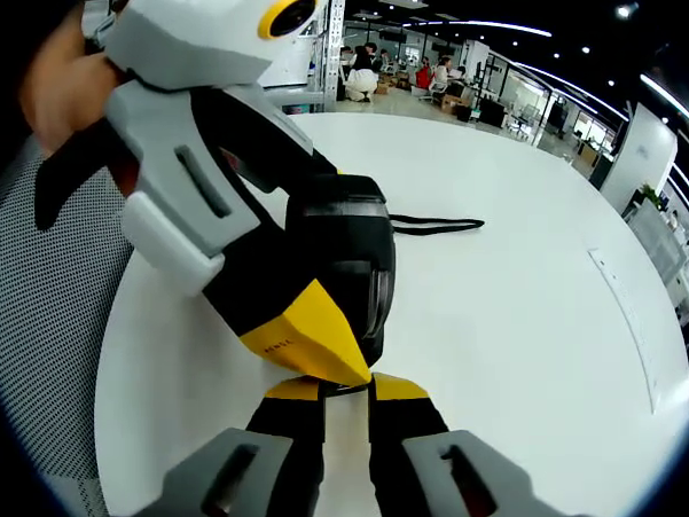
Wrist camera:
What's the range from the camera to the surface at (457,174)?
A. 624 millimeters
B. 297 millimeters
B.
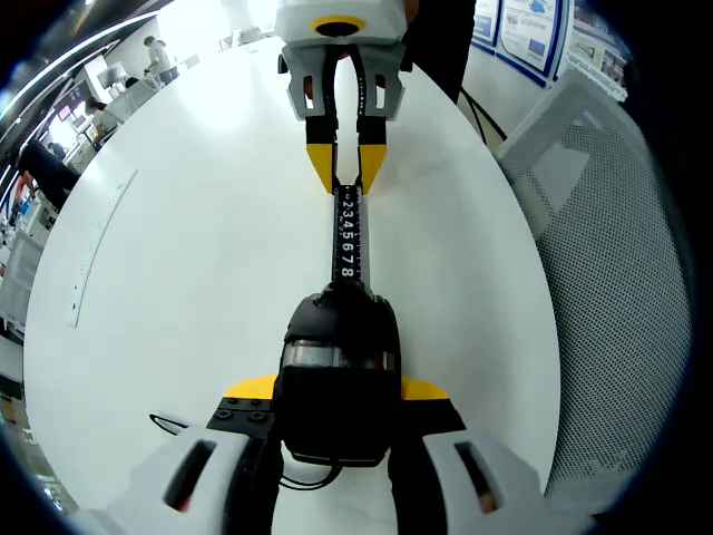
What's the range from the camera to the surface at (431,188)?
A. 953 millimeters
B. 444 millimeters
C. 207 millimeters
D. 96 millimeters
C.
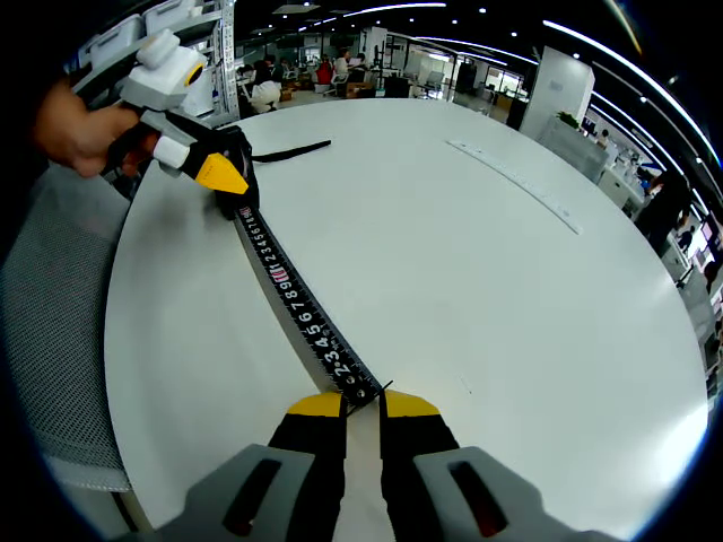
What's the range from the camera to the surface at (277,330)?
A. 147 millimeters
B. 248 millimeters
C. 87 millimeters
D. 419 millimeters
A.
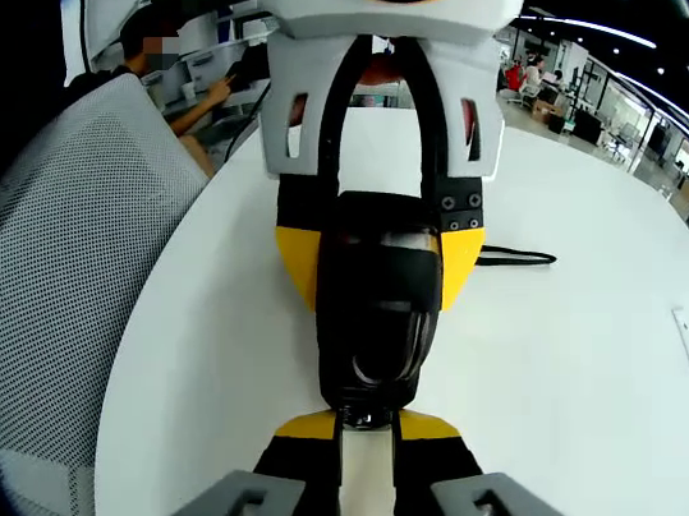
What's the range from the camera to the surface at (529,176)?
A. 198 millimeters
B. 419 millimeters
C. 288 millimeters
C.
